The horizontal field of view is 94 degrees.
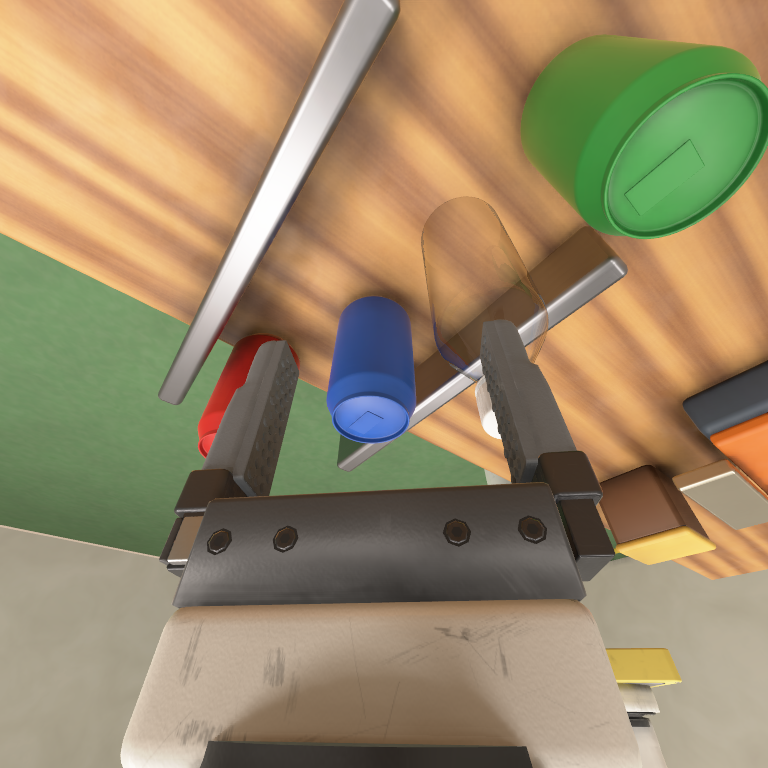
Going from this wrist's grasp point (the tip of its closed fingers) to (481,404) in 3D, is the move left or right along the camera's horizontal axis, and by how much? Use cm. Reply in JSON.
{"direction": "right", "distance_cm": 4.2}

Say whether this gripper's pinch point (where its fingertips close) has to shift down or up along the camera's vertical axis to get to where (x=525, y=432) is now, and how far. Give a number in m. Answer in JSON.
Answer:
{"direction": "down", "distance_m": 0.025}

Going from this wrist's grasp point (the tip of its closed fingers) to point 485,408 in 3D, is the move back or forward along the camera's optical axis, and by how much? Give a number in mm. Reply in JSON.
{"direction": "forward", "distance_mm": 20}

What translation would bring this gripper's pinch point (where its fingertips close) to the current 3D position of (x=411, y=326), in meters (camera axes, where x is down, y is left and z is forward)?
(-0.042, -0.026, 0.208)

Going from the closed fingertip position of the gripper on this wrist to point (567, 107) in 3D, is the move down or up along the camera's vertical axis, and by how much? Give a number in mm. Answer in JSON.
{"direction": "up", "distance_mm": 112}

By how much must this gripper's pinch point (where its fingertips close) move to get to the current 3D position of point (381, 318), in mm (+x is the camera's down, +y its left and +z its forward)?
(-38, 2, 149)

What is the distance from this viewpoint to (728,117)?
12.6 cm

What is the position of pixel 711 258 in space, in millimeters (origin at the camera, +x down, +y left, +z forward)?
(-101, -264, 286)

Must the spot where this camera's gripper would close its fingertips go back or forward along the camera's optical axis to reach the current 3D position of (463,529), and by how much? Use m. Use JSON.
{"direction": "back", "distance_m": 0.067}

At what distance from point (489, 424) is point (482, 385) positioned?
0.017 m

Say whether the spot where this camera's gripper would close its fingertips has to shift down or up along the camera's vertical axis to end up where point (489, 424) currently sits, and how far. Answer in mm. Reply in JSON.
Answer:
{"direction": "down", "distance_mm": 30}

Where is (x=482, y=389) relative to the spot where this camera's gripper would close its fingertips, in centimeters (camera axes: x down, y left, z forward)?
(1.6, -4.3, 2.6)

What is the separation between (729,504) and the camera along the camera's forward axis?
417 mm

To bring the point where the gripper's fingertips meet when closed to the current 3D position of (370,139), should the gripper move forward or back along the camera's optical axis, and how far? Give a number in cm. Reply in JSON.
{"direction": "forward", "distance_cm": 10.0}

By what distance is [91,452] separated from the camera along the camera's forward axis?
1.936m

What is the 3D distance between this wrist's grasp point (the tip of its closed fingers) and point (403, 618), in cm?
9.0

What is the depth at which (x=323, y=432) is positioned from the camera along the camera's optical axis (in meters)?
1.784

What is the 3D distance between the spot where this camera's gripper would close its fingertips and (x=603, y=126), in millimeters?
120
